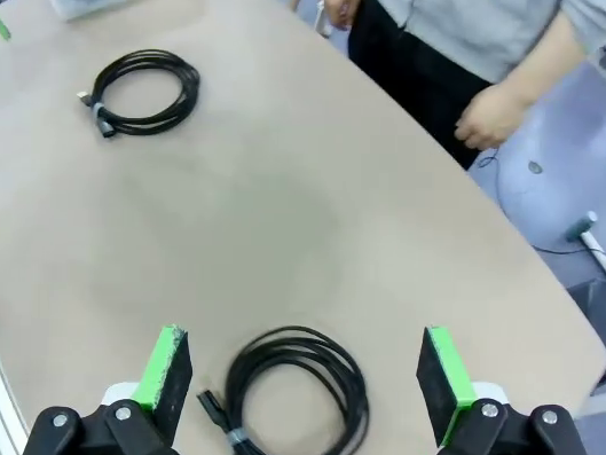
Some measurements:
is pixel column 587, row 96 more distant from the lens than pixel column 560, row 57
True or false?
true
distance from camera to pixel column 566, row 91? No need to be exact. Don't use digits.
two hundred twelve centimetres
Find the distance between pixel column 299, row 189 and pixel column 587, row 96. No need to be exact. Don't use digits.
two hundred sixty-one centimetres
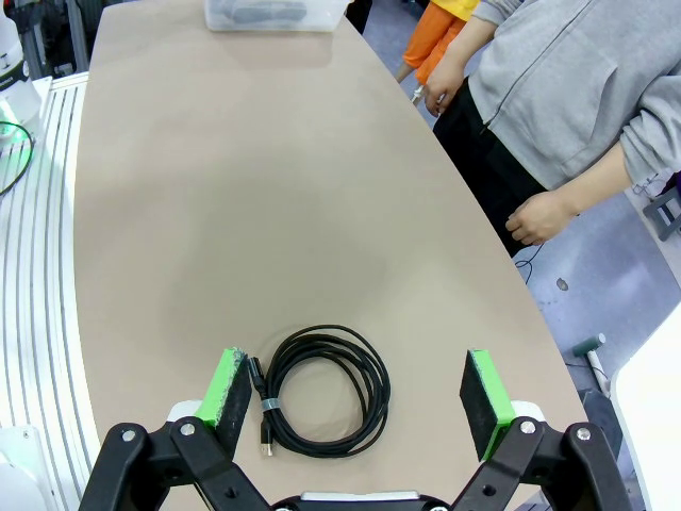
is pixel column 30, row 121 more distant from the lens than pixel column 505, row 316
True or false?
true
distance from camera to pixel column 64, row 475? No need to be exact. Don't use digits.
thirty-seven centimetres
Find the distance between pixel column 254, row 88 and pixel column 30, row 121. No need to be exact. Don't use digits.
fifty-five centimetres
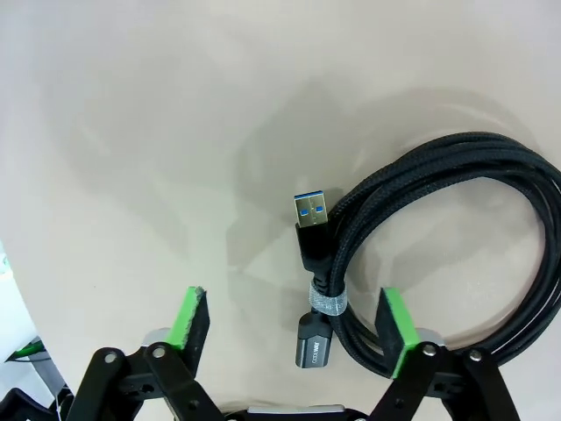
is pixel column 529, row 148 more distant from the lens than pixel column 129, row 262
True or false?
false
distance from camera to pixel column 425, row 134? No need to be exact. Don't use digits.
twelve centimetres
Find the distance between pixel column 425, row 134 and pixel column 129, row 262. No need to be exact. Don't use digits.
seventeen centimetres
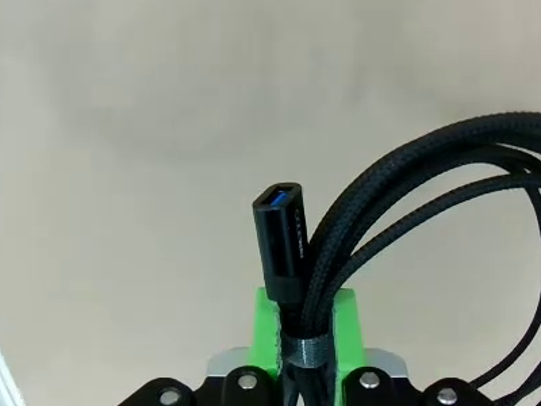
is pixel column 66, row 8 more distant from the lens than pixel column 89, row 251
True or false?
false
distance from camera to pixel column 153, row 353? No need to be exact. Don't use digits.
thirty-two centimetres
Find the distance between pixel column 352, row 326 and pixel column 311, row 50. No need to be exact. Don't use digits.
eighteen centimetres
